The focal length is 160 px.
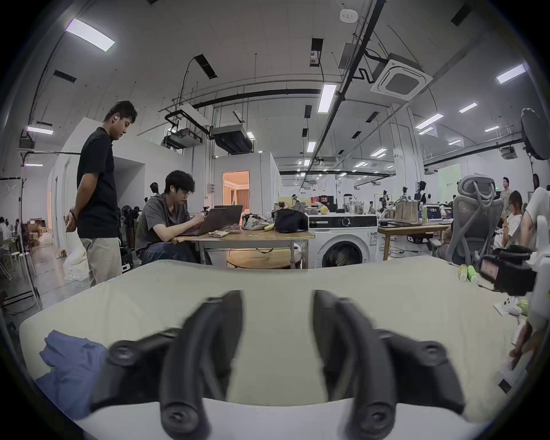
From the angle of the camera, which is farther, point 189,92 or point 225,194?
point 225,194

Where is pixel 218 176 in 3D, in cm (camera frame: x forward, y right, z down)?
(608.4, -224.4, -175.1)

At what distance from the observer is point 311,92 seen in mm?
3010

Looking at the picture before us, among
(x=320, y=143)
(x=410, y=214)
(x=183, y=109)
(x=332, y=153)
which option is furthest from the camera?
(x=332, y=153)

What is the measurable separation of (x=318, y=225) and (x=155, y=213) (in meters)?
1.240

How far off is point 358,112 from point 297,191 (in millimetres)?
4917

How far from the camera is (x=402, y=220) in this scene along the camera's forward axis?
120.1 centimetres

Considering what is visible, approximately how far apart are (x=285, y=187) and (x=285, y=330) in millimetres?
7966

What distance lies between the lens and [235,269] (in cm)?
90.7

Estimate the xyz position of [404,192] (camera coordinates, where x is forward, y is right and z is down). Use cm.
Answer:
(399.0, 403.1, -86.3)

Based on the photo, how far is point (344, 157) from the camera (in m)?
7.737

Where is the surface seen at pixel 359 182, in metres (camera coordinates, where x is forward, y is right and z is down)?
(7.767, 4.490, -2.034)

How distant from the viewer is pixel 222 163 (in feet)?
19.872

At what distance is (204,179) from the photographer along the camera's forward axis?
5481 millimetres

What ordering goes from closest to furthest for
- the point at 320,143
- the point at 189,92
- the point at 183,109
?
the point at 183,109 < the point at 189,92 < the point at 320,143

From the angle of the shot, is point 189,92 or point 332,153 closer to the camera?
point 189,92

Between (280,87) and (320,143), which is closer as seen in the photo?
(280,87)

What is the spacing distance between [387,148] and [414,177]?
2.089 m

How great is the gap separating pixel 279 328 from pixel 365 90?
687.0cm

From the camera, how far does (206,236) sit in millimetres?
1034

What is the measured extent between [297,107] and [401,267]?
6.981 m

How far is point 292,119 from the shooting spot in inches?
264.44

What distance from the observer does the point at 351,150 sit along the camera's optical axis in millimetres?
7434
